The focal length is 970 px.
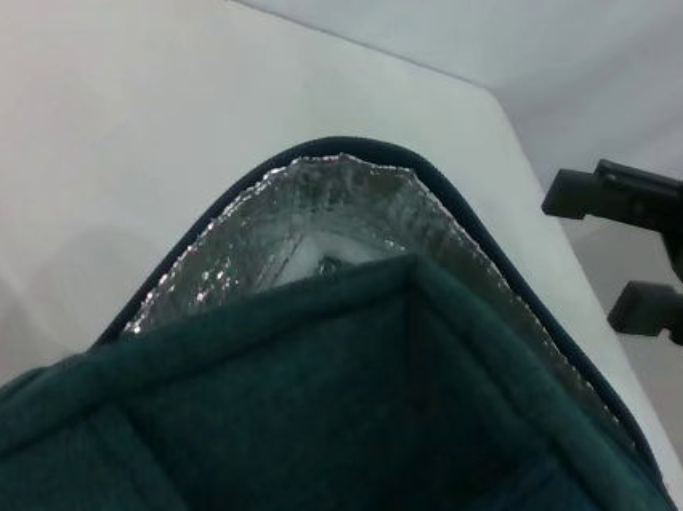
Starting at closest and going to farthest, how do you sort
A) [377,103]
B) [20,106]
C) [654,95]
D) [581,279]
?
1. [20,106]
2. [377,103]
3. [581,279]
4. [654,95]

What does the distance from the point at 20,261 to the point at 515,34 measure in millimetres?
489

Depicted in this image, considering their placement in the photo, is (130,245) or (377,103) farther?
(377,103)

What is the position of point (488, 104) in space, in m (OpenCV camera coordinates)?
(0.125, -0.128, 0.835)

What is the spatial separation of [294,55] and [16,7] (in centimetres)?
20.7

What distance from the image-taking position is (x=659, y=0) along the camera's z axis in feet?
2.537

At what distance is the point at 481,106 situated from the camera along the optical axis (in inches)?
32.30

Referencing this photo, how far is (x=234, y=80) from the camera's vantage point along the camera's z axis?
514 millimetres

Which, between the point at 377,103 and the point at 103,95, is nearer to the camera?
the point at 103,95

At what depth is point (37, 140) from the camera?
376mm

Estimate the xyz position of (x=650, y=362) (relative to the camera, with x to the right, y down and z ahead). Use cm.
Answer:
(47.8, 16.7, 150.4)

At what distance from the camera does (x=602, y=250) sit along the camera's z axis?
1.574 m

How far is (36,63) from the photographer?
397mm

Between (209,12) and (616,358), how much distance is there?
447mm

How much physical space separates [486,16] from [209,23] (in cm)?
23.9

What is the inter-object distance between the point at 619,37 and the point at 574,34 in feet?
0.200

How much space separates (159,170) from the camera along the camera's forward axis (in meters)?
0.427

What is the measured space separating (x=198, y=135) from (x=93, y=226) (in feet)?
0.332

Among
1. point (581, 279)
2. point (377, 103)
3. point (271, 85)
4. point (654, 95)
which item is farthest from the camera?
point (654, 95)

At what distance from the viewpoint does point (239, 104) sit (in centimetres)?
50.7

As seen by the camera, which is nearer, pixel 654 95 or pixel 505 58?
pixel 505 58

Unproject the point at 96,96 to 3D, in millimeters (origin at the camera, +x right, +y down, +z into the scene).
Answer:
(-102, -66, 417)

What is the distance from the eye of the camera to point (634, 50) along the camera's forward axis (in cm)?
85.8
